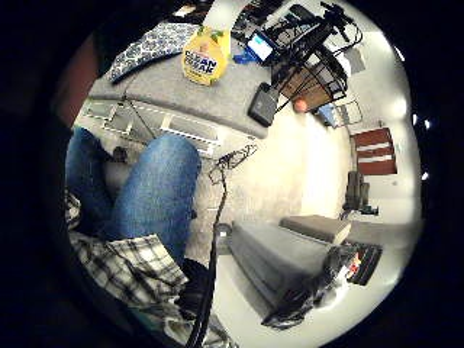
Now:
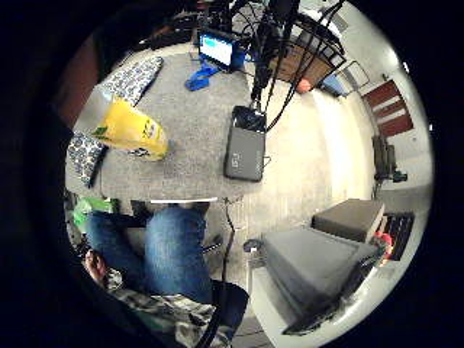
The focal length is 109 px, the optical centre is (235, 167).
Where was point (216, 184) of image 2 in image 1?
[241, 116]
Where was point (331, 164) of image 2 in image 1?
[306, 178]
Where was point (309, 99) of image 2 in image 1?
[302, 119]
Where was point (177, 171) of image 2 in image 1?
[216, 98]
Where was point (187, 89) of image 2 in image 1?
[234, 59]
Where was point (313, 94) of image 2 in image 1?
[307, 117]
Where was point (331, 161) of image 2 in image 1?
[306, 176]
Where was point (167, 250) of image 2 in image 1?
[173, 158]
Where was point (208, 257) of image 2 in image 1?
hidden
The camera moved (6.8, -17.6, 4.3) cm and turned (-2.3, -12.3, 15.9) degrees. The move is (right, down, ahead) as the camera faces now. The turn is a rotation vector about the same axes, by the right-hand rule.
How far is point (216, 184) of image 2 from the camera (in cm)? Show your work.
Match in image 1: (241, 116)
Lens distortion: small
With the camera's turn undone = (241, 116) rotated by (2.3, 12.3, -15.9) degrees = (249, 106)
Shift in y = 106 - 184 = -78 px
Pixels from centre = 106 - 167 = -61 px
Depth = (focal length * move down - pixels from centre * move ahead) / shift = (109 * (-17.6) - (-61) * 4.3) / (-78) = (-1918.4 - (-262.3)) / (-78) = -1656.1 / (-78) = 21.2 cm
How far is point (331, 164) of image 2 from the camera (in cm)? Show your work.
Match in image 1: (306, 178)
Lens distortion: too large to triangulate
Depth by eye ≈ 107.3 cm
